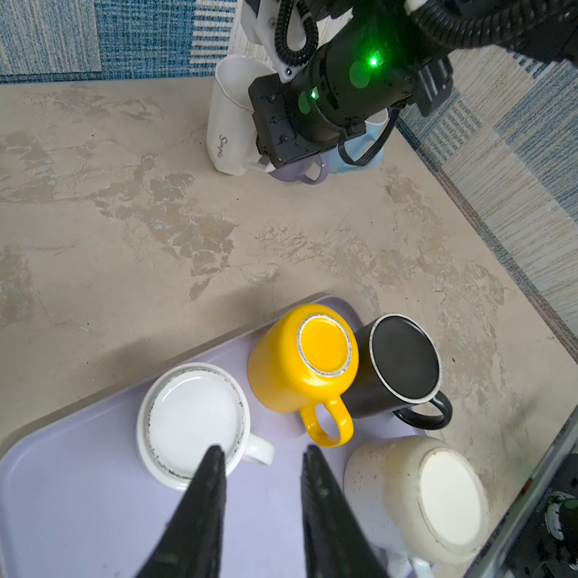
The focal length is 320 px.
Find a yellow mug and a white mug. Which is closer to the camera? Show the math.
Yellow mug: pixel (303, 362), depth ≈ 26.2 cm
White mug: pixel (194, 414), depth ≈ 23.7 cm
Compare the depths: 23.7 < 26.2
Answer: white mug
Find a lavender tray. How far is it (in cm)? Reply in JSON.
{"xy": [81, 510], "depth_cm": 25.4}
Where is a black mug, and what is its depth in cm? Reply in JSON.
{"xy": [399, 374], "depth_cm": 29.0}
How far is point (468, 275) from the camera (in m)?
0.54
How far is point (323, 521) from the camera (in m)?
0.07
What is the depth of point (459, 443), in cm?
39.6
